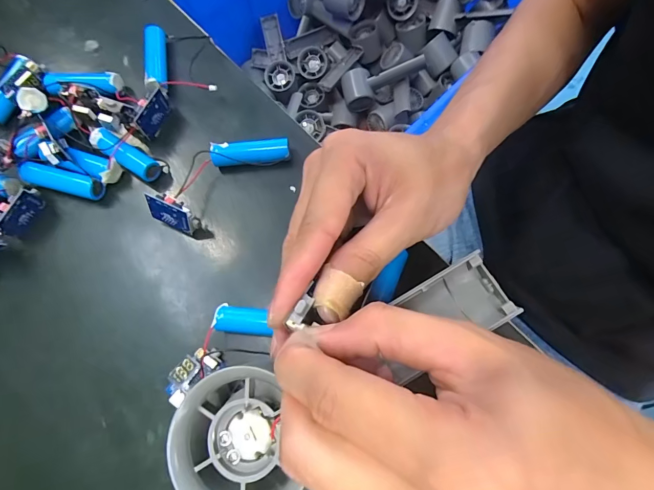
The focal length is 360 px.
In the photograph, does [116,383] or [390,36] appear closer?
[116,383]

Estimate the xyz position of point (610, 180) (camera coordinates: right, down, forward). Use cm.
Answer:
(23.5, -5.3, 29.7)

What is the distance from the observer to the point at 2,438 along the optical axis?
19.4 cm

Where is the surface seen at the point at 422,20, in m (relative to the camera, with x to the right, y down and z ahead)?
(0.181, -0.424, 0.675)

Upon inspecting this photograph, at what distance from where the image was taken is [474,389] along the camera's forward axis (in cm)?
11.1

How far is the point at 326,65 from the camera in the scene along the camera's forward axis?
0.695 metres

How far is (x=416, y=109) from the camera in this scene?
2.239 feet

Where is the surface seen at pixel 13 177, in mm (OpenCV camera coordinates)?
(-202, -44, 231)

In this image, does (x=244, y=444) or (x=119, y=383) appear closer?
(x=244, y=444)

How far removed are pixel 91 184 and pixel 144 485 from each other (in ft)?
0.580

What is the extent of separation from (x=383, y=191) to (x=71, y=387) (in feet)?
0.670

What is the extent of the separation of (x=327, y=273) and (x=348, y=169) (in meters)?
0.045

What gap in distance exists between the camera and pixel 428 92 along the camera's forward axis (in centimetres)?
70.2

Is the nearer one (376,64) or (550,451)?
(550,451)

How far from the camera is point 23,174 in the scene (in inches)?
9.11

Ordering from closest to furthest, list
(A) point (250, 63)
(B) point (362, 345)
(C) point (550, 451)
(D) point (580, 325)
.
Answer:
(C) point (550, 451), (B) point (362, 345), (D) point (580, 325), (A) point (250, 63)

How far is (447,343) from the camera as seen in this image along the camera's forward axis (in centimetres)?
12.3

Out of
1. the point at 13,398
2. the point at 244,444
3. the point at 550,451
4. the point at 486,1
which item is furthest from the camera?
the point at 486,1

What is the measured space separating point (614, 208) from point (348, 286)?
274mm

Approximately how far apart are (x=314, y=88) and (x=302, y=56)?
60 millimetres

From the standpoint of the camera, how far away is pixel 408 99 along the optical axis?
0.673 meters

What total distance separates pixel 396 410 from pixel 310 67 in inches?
27.71

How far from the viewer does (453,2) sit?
2.130 feet
